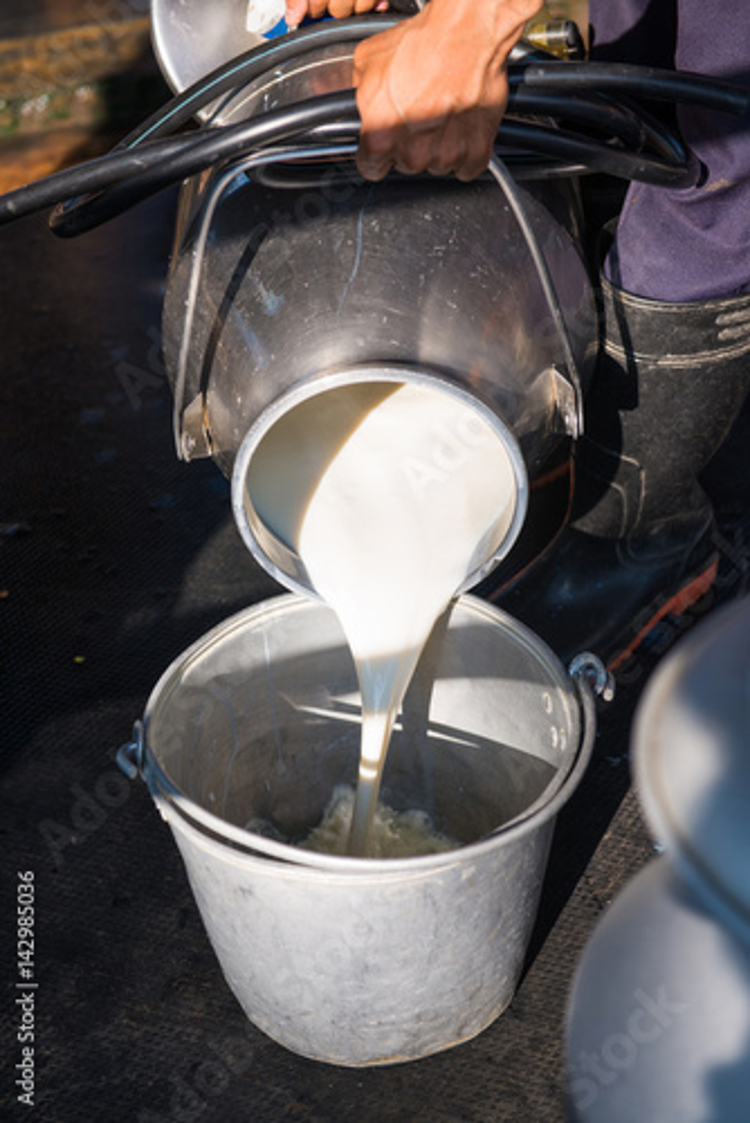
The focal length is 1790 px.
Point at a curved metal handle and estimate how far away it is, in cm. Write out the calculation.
Position in the image: (200, 250)
Opposite edges: (178, 457), (279, 147)
Span in the image = sqrt((279 - 178)^2 + (457 - 147)^2) = 326 px
Actual span: about 22.7 cm
Distance = focal length * actual span / span in the image = 1790 * 22.7 / 326 = 124.6 cm
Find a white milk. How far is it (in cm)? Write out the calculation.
Position in the image: (382, 526)
Opposite edges: (360, 854), (387, 382)
Span in the image = sqrt((387 - 360)^2 + (854 - 382)^2) = 473 px
Actual span: about 34.3 cm
Distance = focal length * actual span / span in the image = 1790 * 34.3 / 473 = 129.8 cm
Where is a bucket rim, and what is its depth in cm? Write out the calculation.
Position in the image: (349, 863)
Opposite edges: (142, 773), (591, 751)
Span in the image = sqrt((591 - 142)^2 + (773 - 751)^2) = 450 px
Actual span: about 29.4 cm
Distance = focal length * actual span / span in the image = 1790 * 29.4 / 450 = 116.9 cm
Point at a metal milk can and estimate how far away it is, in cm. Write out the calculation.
Position in the image: (367, 297)
Opposite edges: (174, 270), (596, 333)
Span in the image = sqrt((596 - 174)^2 + (333 - 270)^2) = 427 px
Actual span: about 28.9 cm
Distance = focal length * actual span / span in the image = 1790 * 28.9 / 427 = 121.1 cm
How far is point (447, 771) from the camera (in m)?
1.448
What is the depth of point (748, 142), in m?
1.324
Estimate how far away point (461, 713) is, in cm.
140.2
